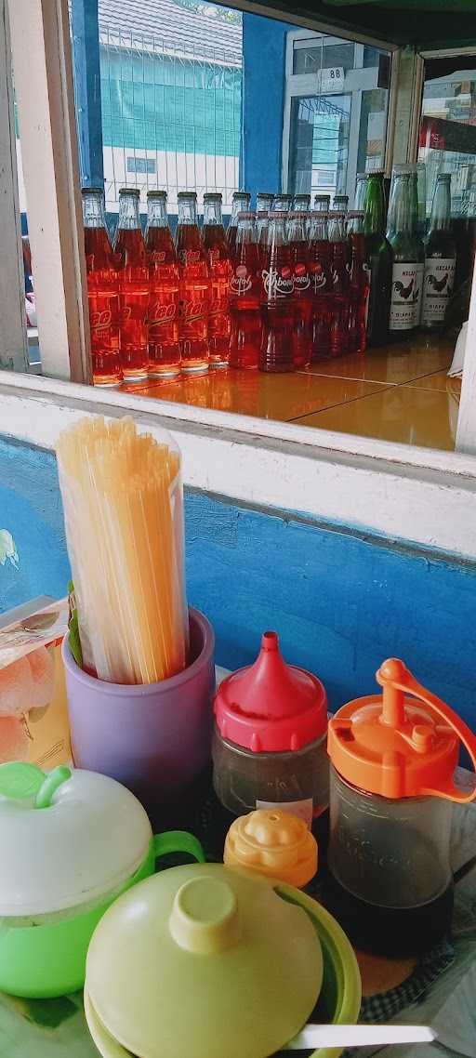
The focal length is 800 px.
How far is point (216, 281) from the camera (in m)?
1.468
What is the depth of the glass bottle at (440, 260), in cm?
181.8
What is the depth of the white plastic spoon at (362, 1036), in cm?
41.7
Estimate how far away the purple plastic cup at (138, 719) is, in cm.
63.9
